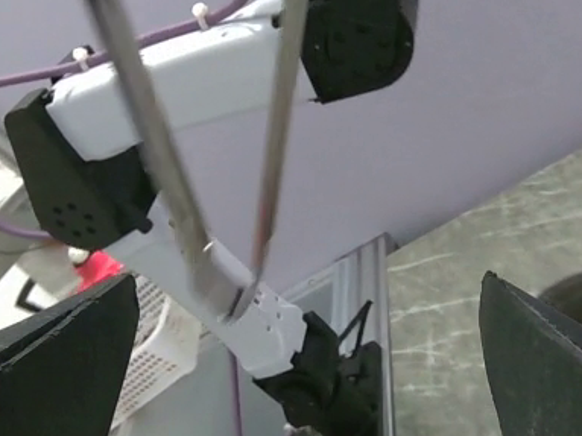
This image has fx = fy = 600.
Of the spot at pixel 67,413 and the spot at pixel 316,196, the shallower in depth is the spot at pixel 67,413.
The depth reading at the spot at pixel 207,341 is 1.013m.
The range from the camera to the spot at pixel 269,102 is 0.360m.
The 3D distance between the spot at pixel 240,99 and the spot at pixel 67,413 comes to 0.269m.
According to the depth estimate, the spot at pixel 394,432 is 0.607m from the camera.
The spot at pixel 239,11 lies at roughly 0.361m from the camera.
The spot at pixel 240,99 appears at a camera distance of 0.361m.
